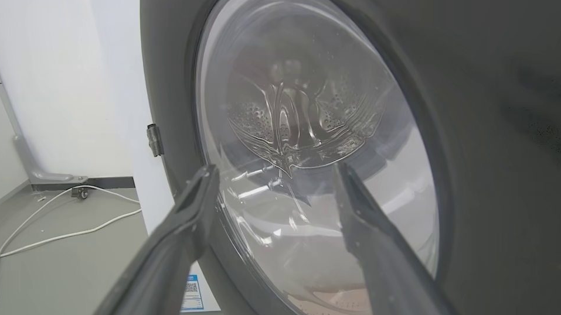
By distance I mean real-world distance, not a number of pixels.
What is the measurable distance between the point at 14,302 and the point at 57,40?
2.574 ft

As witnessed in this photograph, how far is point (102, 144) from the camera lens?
1.09m

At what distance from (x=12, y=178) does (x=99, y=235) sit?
17.78 inches

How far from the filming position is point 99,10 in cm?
37.3

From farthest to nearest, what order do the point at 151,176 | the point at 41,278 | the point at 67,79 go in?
the point at 67,79, the point at 41,278, the point at 151,176

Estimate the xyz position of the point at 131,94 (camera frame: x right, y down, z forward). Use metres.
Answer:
(-0.218, -0.092, 0.420)

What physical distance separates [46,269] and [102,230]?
18.6 cm

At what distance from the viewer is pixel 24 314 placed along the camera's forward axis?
2.223 feet

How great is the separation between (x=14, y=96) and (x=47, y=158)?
10.00 inches

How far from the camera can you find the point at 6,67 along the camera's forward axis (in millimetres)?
941

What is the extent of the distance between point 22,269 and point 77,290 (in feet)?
0.74

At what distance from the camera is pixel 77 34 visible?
908 millimetres

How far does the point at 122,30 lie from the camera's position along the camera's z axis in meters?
0.39

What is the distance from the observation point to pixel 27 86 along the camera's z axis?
0.98 meters

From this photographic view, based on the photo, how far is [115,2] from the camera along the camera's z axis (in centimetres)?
37.1

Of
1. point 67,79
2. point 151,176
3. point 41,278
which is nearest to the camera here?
point 151,176

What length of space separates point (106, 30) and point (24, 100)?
910 millimetres

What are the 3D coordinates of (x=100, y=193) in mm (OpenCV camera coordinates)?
(-726, 146, 1156)

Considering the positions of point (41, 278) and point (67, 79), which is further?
point (67, 79)

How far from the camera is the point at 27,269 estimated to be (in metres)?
0.81

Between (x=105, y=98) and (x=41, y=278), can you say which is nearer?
(x=41, y=278)

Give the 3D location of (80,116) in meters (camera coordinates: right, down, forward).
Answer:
(-0.726, -0.148, 1.035)
